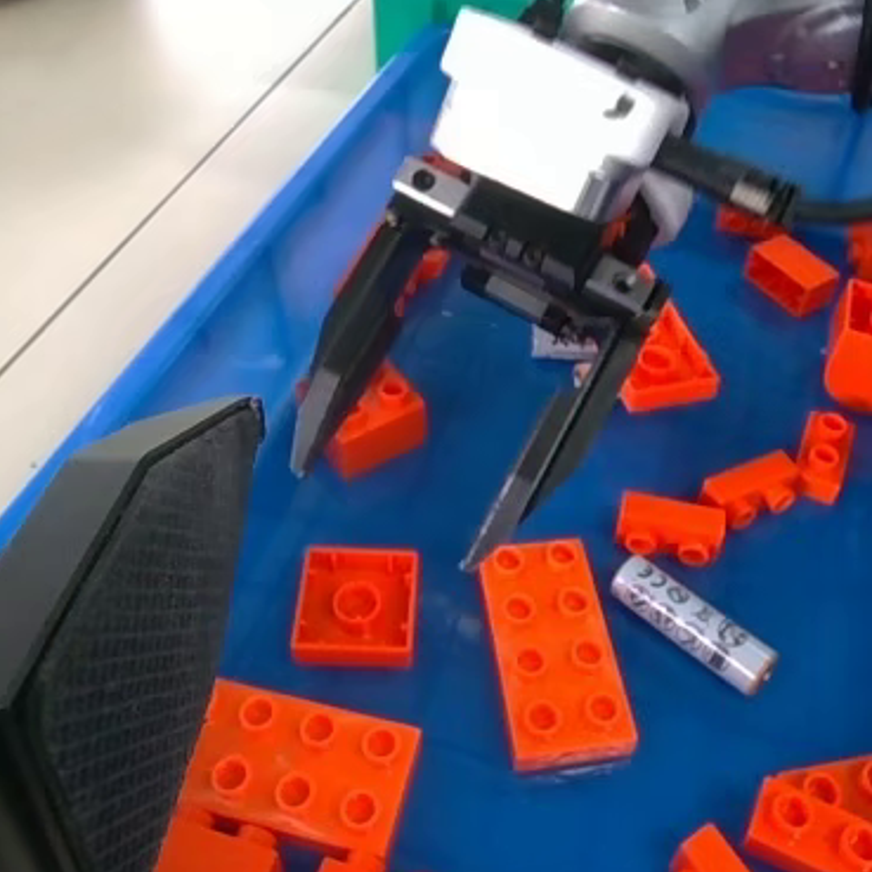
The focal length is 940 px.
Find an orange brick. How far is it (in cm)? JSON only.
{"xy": [554, 651], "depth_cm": 23.6}
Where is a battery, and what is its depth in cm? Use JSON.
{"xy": [721, 643], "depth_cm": 23.9}
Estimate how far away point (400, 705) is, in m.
0.233
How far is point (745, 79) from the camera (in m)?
0.268
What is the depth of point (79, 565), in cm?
6.4
